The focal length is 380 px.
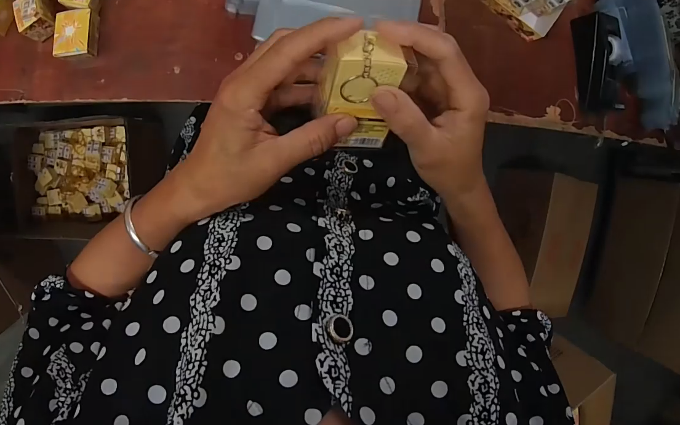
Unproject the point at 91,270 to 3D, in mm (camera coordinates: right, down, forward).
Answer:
(-226, 60, 297)

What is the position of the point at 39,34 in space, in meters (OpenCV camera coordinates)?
(-0.343, -0.198, 0.301)

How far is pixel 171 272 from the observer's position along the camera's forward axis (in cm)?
23.1

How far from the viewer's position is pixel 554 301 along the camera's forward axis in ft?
3.26

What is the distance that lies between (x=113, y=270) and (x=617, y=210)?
1482mm

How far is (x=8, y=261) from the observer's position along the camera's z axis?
60.1 centimetres

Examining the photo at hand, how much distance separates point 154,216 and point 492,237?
0.29 meters

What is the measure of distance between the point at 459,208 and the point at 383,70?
0.14m

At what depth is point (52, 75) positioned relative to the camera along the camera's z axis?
32.8 cm

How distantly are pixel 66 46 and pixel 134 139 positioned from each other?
400 mm

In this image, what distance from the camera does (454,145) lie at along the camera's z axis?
0.25 m

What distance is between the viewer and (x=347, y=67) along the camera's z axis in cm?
21.4

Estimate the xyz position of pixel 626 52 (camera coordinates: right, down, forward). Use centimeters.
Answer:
(45.2, -21.9, 42.4)

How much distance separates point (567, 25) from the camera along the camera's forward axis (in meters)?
0.47

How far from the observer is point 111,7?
33.0 cm

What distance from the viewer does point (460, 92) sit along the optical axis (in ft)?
0.75
